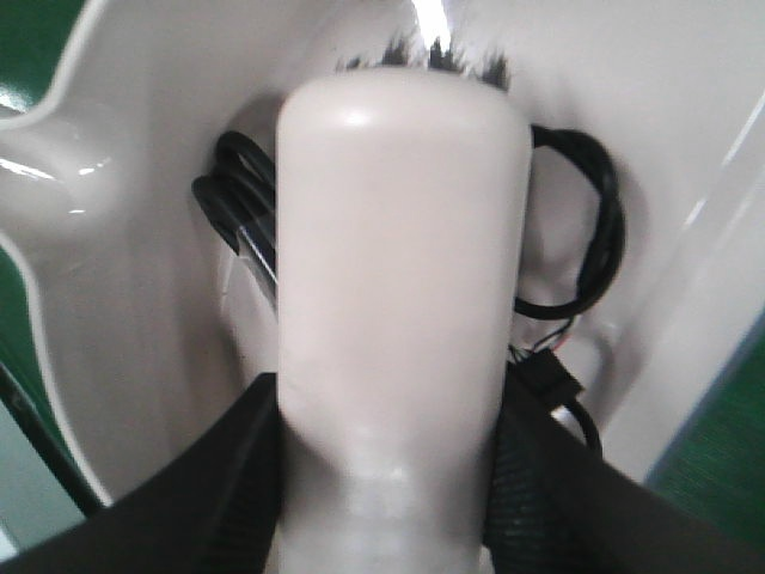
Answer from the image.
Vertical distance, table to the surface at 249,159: 1.4 inches
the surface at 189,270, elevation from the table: 1.5 inches
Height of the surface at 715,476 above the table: 0.0 inches
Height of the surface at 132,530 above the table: 5.3 inches
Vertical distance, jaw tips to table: 3.1 inches
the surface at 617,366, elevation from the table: 0.0 inches
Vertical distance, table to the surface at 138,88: 2.5 inches
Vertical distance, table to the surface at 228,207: 1.7 inches
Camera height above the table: 7.1 inches
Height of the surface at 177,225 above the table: 1.7 inches
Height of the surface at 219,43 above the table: 2.0 inches
